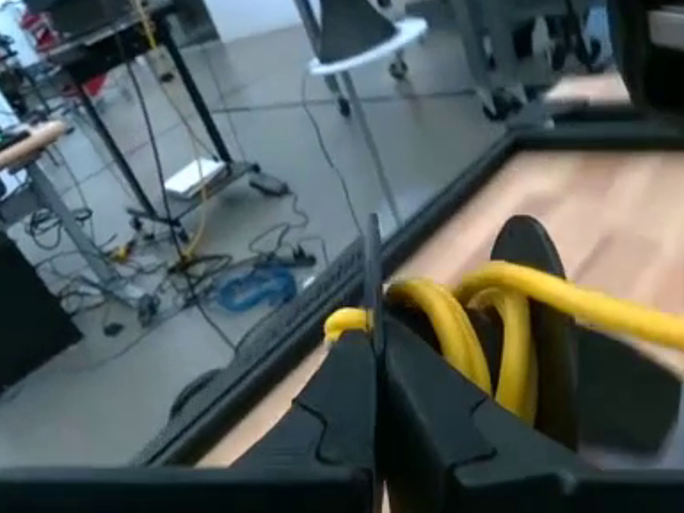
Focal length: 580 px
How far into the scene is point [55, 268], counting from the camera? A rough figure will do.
The depth is 101 inches.
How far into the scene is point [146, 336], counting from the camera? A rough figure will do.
The depth is 84 inches.
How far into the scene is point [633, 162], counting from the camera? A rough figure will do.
The depth is 20 inches.
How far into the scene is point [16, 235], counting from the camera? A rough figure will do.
The depth is 96 inches.
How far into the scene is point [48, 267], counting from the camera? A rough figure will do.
The depth is 100 inches.
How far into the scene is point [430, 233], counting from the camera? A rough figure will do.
The depth is 21 inches.
